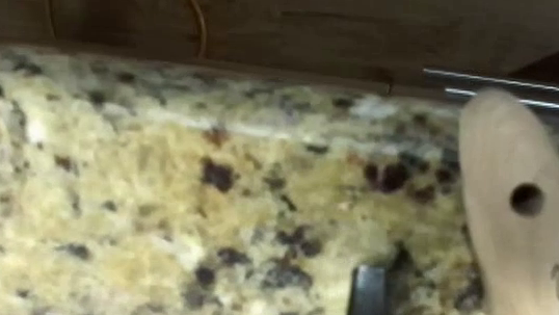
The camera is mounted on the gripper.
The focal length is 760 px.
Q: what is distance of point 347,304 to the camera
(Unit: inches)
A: Somewhere near 6.3 inches.
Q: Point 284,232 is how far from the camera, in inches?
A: Its depth is about 6.5 inches.
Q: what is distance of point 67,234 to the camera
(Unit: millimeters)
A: The depth is 173 millimeters.
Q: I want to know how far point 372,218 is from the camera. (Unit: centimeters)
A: I'd say 16.3 centimeters.
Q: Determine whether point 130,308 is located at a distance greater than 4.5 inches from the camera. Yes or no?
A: Yes
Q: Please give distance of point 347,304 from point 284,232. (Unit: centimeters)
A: They're about 2.1 centimeters apart.
